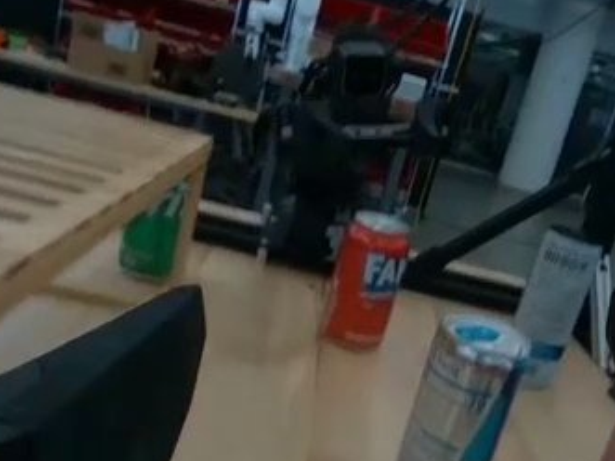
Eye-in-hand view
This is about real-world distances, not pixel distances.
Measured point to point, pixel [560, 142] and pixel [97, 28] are 3.4 m apart.
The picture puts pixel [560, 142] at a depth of 4.5 m.
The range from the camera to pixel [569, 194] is 0.7 m.
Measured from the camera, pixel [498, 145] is 4.6 m away.
